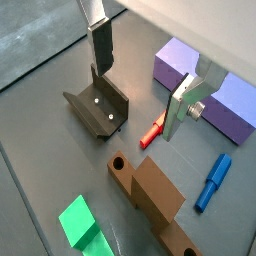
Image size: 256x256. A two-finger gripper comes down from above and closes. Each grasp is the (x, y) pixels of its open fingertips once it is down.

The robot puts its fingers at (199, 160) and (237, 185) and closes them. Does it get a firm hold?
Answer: Yes

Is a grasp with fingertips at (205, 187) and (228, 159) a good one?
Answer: No

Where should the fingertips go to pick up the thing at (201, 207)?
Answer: [[201, 172], [223, 194]]

